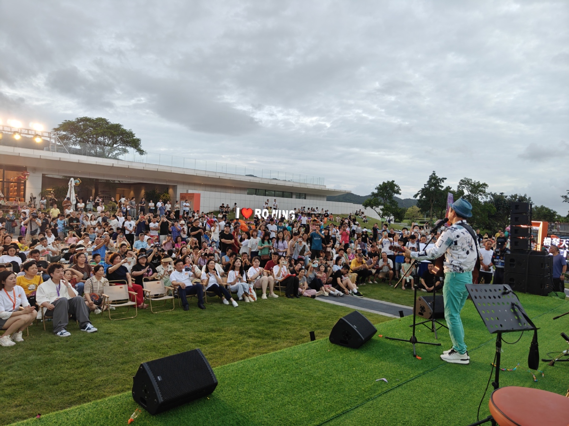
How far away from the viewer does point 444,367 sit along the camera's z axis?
4293 millimetres

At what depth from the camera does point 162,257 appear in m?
9.46

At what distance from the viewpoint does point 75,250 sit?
31.7 feet

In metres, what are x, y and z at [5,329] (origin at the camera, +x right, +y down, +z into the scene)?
(-4.38, 1.83, 5.46)

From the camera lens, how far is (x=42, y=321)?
6473 mm

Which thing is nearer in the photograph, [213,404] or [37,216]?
[213,404]

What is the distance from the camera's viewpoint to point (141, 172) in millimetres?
31891

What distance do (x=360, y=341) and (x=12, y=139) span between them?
29.9 meters

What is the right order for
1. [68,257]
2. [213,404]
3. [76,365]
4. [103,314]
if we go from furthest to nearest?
[68,257]
[103,314]
[76,365]
[213,404]

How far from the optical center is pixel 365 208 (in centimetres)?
5112

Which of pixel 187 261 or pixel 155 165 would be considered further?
pixel 155 165

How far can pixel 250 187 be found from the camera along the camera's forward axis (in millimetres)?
40906

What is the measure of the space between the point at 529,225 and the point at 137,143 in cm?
4473

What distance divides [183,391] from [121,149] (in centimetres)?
3118

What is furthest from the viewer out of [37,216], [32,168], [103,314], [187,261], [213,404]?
[32,168]

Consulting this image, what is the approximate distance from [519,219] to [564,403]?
913 cm

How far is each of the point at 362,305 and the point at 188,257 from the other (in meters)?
4.74

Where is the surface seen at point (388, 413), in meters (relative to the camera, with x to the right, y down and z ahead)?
(0.97, 1.89, 3.26)

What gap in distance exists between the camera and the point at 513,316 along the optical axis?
2.99 metres

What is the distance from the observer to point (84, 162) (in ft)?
92.7

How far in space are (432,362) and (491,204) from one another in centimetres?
4356

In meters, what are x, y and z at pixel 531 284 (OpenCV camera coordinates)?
(6.86, 1.98, 9.65)

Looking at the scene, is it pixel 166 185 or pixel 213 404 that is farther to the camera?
pixel 166 185
